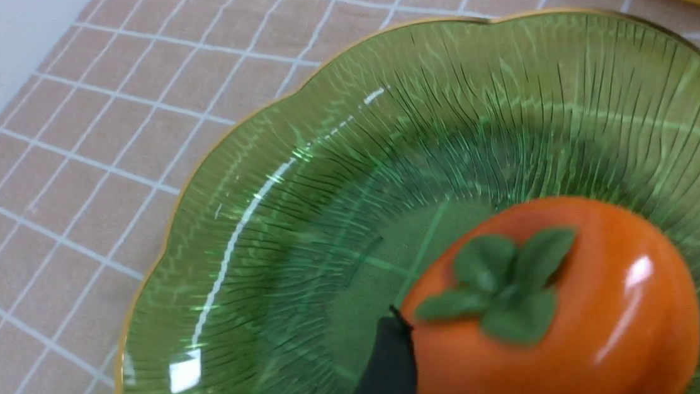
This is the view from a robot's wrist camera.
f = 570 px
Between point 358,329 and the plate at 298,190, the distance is 6.9cm.
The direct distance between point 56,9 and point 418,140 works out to 35.6cm.
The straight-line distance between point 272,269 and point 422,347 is 11.3cm.
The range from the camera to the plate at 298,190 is 25.3cm.
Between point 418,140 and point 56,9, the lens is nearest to point 418,140.
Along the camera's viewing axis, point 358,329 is 21.9cm out.
